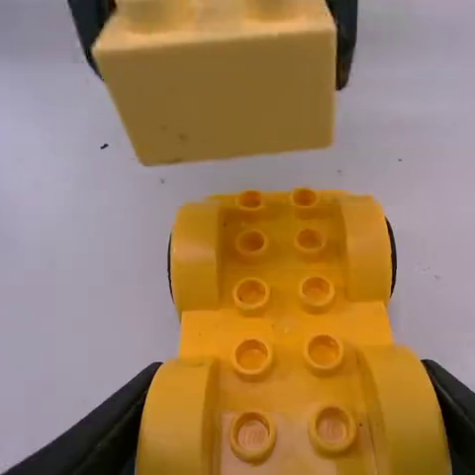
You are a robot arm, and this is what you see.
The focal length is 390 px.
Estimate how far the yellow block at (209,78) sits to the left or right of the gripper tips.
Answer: left: 1.2 cm
